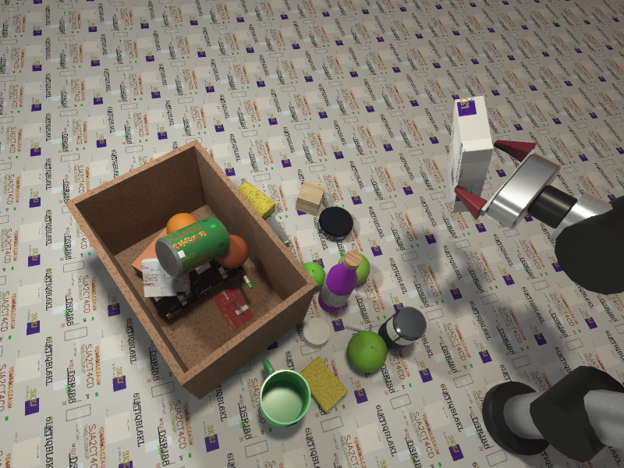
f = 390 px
| depth to the sponge at column 323, row 384 | 78.3 cm |
| nearest pick (the spot at pixel column 603, row 177, the ball at column 235, row 253) | the ball at column 235, row 253 |
| depth reading for the spot at pixel column 6, row 427 | 70.5 cm |
| the cylinder at column 316, row 331 observed depth | 82.9 cm |
